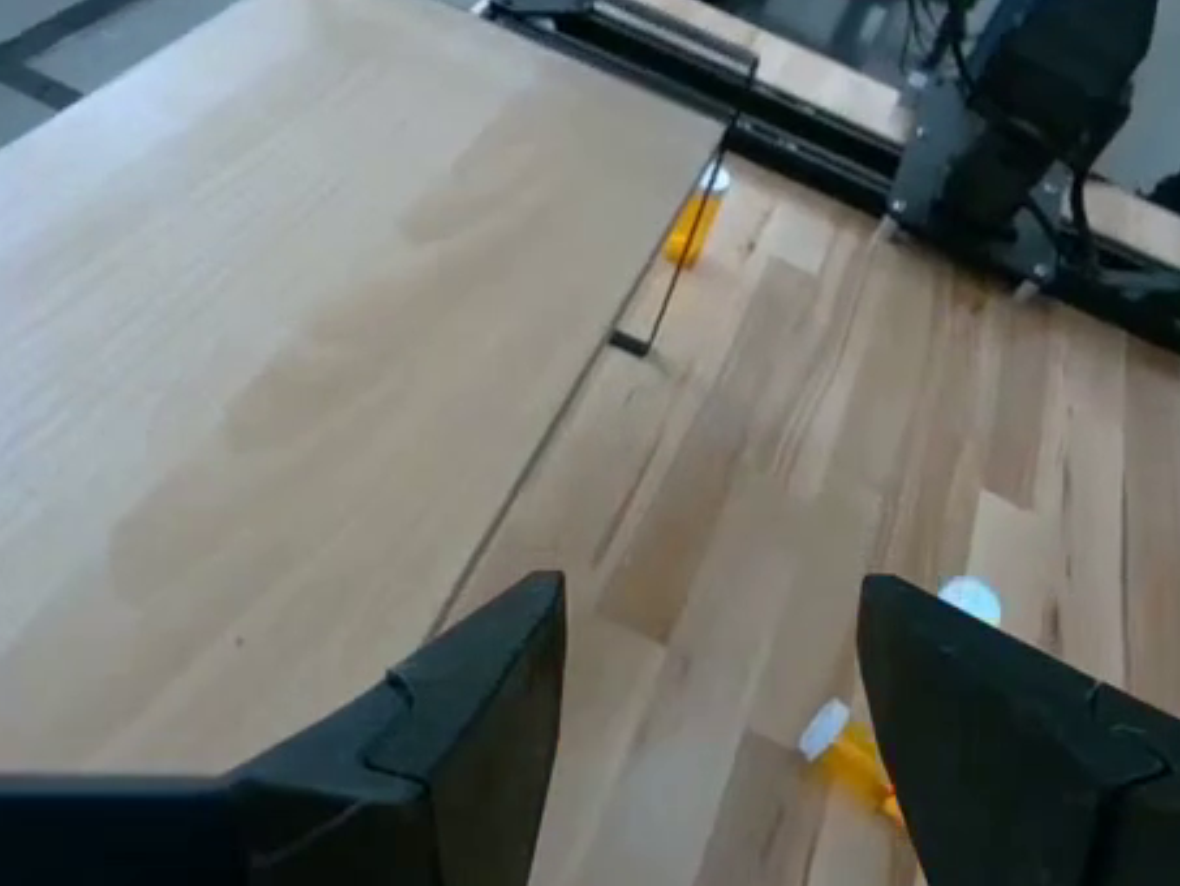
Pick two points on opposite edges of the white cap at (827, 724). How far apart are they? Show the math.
Real span ≈ 2.7 cm
Edge pixels: (805, 754), (843, 704)
Span in pixels = √((843 − 805)² + (754 − 704)²) = 63 px
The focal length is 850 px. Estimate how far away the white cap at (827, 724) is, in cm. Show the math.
Distance from the camera = focal length × real span / span in pixels = 850 × 2.7 / 63 = 36.4 cm
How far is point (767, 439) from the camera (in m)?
0.468
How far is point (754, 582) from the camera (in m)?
0.414
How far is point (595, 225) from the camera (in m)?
0.311
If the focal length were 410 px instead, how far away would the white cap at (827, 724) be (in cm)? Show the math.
Distance from the camera = focal length × real span / span in pixels = 410 × 2.7 / 63 = 17.6 cm
